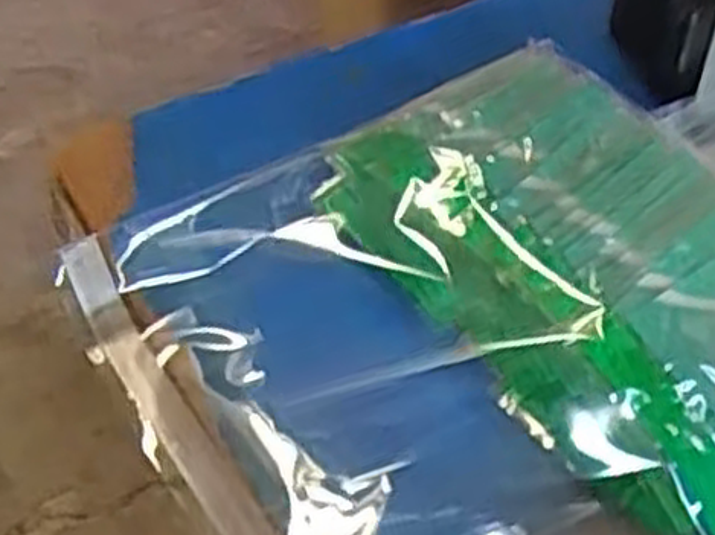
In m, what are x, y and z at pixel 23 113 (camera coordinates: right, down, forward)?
(-0.543, -0.252, 1.733)

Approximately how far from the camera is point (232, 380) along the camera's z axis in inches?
19.90

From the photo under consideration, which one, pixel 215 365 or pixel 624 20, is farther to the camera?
pixel 624 20

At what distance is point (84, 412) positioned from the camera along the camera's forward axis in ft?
4.670

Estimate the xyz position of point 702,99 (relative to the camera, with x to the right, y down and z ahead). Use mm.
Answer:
(200, -97, 603)

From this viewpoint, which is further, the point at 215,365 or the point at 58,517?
the point at 58,517

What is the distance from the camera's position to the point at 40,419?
1422 mm

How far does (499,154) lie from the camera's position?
0.507 metres

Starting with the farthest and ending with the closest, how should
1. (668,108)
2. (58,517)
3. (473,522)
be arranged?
(58,517) > (668,108) > (473,522)

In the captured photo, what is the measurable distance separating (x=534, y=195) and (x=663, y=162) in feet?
0.244

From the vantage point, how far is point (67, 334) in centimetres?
149.7

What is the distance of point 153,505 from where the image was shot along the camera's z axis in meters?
1.279

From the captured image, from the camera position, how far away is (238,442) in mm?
484

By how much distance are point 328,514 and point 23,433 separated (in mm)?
1043

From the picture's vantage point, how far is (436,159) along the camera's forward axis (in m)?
0.508

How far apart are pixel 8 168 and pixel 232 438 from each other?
51.94 inches

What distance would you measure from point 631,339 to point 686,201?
89 millimetres

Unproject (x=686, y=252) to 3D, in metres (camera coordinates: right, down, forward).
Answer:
(0.148, -0.007, 0.475)

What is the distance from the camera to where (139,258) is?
529mm

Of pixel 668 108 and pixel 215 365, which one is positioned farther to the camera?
pixel 668 108

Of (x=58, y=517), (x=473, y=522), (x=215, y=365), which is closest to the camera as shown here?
(x=473, y=522)

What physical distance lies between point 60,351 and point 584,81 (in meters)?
1.068
